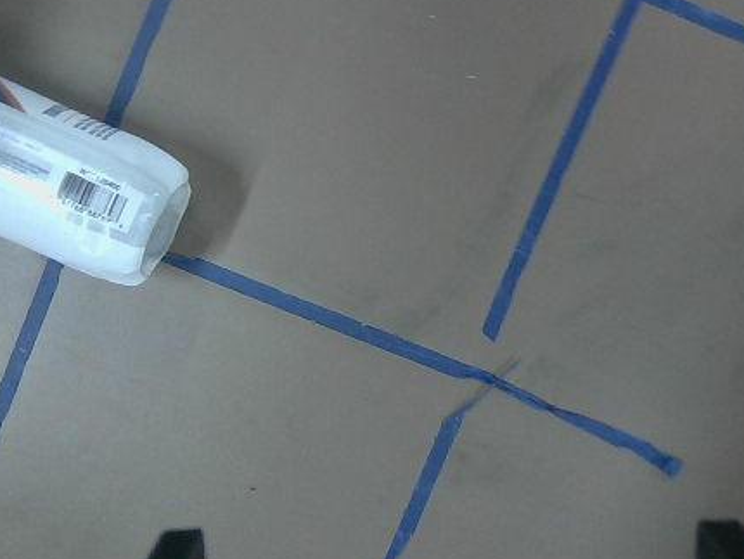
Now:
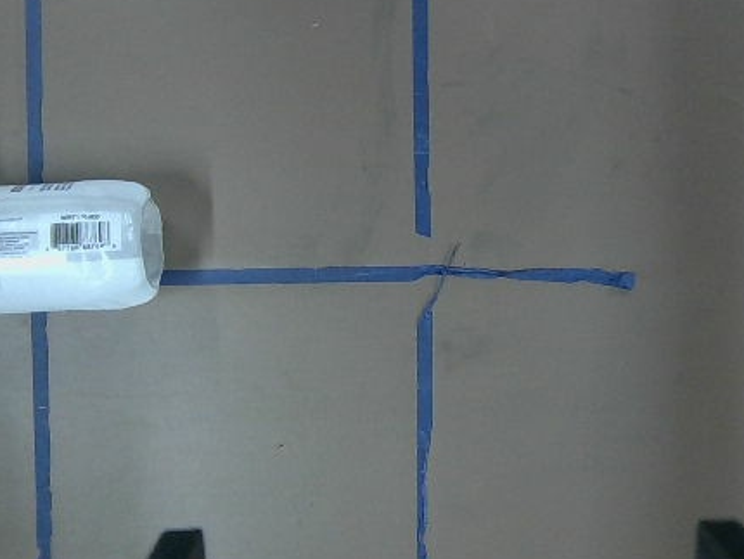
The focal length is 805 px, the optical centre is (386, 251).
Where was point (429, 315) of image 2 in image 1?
[459, 420]
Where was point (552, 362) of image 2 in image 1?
[563, 517]
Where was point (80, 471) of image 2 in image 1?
[35, 430]
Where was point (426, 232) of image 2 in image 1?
[492, 335]
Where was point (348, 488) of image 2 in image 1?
out of view
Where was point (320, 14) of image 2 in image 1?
[481, 68]
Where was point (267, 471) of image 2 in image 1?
[228, 508]
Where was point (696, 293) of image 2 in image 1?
[735, 507]
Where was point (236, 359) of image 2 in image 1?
[244, 382]
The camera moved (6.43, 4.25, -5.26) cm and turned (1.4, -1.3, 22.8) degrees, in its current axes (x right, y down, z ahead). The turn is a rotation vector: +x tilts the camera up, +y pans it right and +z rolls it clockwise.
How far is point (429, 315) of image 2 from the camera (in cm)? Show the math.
In image 1: (459, 420)
Lens distortion: small
Corrected for the turn = (459, 420) rotated by (-1.4, 1.3, -22.8) degrees = (542, 395)
Disparity in x = 542 − 429 = 113 px
Pixels from centre = 542 − 386 = 156 px
Depth = (focal length × move right − pixels from centre × move ahead) ÷ disparity = (805 × 6.43 − 156 × (-5.26)) ÷ 113 = (5176.15 − (-820.56)) ÷ 113 = 5996.71 ÷ 113 = 53.1 cm
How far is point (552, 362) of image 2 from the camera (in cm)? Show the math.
In image 1: (563, 517)
Lens distortion: small
Corrected for the turn = (563, 517) rotated by (-1.4, 1.3, -22.8) degrees = (678, 446)
Disparity in x = 678 − 552 = 126 px
Pixels from centre = 678 − 386 = 292 px
Depth = (focal length × move right − pixels from centre × move ahead) ÷ disparity = (805 × 6.43 − 292 × (-5.26)) ÷ 126 = (5176.15 − (-1535.92)) ÷ 126 = 6712.07 ÷ 126 = 53.3 cm
